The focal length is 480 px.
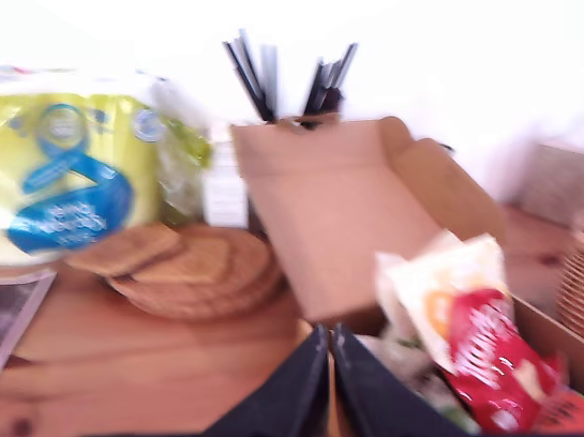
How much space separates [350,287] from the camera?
43.1 cm

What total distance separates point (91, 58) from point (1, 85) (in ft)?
0.43

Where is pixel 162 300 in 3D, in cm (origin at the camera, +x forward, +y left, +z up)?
(50.5, 13.3, -8.5)

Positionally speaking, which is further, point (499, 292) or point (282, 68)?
point (282, 68)

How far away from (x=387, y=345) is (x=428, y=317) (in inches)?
1.84

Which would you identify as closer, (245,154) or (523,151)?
(245,154)

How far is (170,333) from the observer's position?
0.49 meters

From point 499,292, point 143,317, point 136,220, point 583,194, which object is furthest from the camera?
point 583,194

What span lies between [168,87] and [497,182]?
1.871 ft

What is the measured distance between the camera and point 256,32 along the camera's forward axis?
66.3cm

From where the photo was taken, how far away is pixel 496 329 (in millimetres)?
368

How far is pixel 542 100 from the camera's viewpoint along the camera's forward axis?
792 millimetres

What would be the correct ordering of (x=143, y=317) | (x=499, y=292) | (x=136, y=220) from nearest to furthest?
(x=499, y=292), (x=143, y=317), (x=136, y=220)

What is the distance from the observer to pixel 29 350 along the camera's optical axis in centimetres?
46.0

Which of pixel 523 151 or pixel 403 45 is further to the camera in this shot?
pixel 523 151

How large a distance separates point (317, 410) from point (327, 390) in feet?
0.04

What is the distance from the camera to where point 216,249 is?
58.8 cm

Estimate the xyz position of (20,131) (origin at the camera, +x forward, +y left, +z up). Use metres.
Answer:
(0.541, 0.291, 0.093)

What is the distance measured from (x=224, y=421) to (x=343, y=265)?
0.37m

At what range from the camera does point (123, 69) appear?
65.0cm

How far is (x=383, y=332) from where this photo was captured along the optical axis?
438 millimetres

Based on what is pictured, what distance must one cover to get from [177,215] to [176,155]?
8.8cm

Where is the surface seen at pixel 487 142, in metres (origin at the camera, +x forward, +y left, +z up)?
(0.808, -0.328, 0.127)
